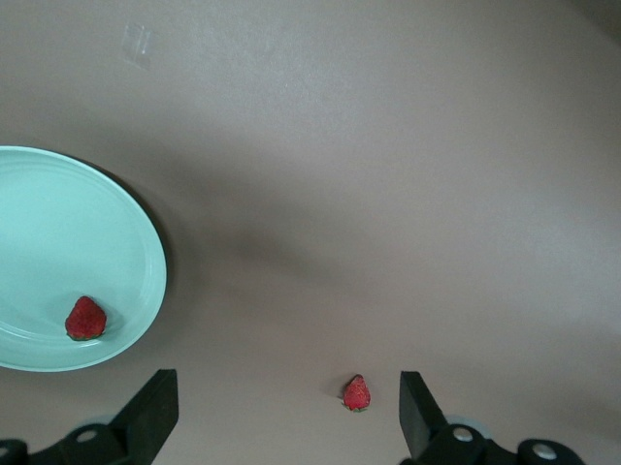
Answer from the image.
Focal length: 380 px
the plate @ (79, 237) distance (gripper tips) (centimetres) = 25
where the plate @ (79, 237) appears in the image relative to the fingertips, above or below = above
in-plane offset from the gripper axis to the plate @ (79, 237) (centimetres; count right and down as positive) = -19, -5
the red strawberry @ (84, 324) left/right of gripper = left
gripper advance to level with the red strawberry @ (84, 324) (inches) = 6
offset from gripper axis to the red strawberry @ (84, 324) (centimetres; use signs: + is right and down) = -19, 3
